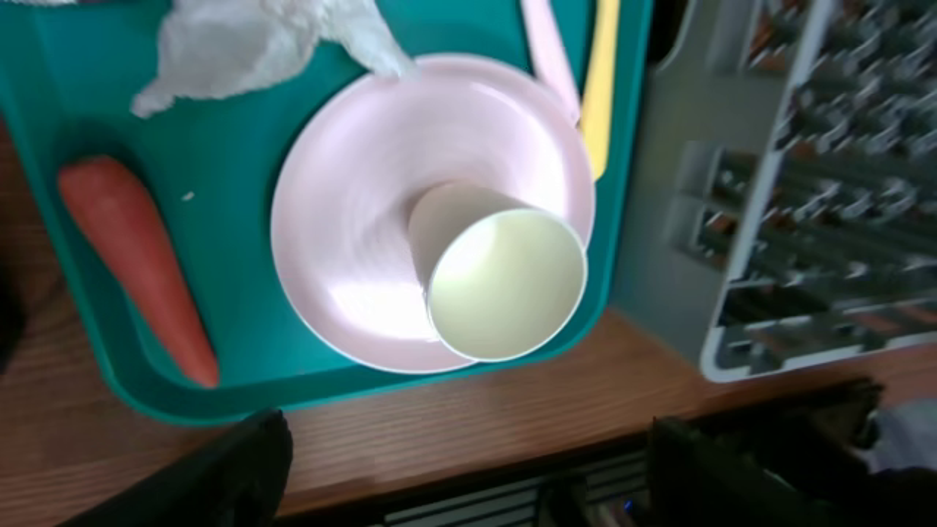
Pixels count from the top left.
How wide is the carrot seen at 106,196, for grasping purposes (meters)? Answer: 0.028 m.
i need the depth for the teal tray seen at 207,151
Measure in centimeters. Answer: 23.0 cm.
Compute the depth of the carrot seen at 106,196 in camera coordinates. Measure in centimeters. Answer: 20.1 cm.
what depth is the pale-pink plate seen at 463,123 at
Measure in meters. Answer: 0.260 m.
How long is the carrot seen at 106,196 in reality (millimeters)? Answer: 109 mm.
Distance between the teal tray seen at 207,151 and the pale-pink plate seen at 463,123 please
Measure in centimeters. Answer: 13.0 cm.
